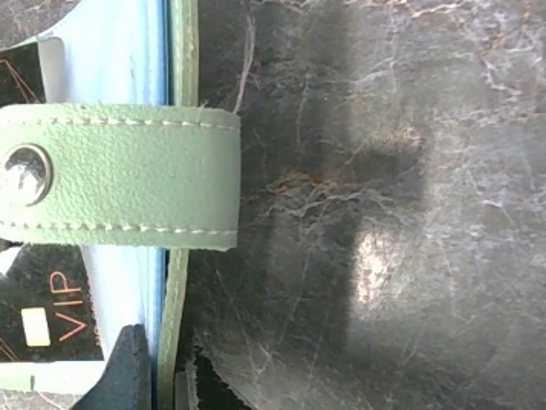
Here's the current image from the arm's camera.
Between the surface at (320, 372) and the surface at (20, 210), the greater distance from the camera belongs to the surface at (320, 372).
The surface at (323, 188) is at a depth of 14.4 cm.
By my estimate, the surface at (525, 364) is 12.4 cm from the camera.
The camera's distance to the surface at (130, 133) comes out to 9.8 cm.
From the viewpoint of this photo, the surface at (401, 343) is 13.5 cm away.
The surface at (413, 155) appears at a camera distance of 13.5 cm.
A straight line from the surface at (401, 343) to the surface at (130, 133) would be 7.1 cm long.
